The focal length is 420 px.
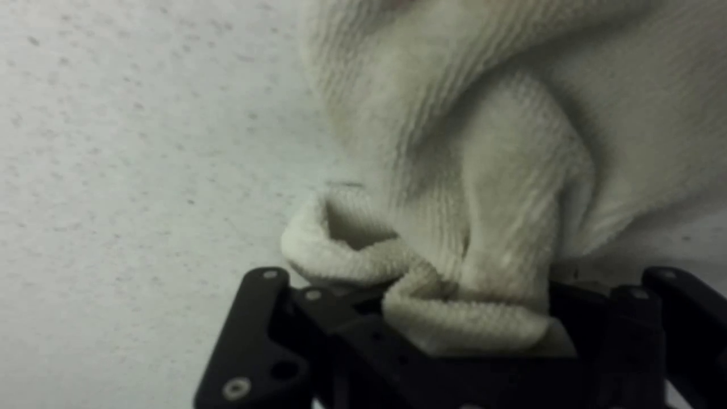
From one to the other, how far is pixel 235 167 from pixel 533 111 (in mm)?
98

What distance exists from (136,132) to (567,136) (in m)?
0.136

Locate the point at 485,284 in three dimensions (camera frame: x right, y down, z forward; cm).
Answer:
(3.2, 2.1, 11.0)

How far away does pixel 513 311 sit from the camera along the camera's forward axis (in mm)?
104

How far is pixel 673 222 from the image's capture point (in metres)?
0.130

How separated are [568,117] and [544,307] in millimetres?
49

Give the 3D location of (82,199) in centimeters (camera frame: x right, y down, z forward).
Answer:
(-11.3, -0.3, 16.7)

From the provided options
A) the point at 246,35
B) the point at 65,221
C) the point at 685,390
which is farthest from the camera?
the point at 65,221

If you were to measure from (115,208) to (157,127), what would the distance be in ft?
0.156

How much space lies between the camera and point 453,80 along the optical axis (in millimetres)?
99

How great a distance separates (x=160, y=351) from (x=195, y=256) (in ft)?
0.275

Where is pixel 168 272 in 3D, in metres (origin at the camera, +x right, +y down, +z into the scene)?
(-0.087, 0.029, 0.185)

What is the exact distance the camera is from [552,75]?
10.4 centimetres

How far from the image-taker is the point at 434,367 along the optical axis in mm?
81

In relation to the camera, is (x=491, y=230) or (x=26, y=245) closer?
(x=491, y=230)

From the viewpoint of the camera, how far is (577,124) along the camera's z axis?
10.7 centimetres

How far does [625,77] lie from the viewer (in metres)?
0.102

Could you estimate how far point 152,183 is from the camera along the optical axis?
15.6 cm

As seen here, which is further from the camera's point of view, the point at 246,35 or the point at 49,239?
the point at 49,239

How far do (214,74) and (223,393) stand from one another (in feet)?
0.301

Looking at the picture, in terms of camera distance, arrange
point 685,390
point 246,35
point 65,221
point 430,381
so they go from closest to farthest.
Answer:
point 430,381
point 685,390
point 246,35
point 65,221

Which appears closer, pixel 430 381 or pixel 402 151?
pixel 430 381

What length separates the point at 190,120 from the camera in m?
0.138
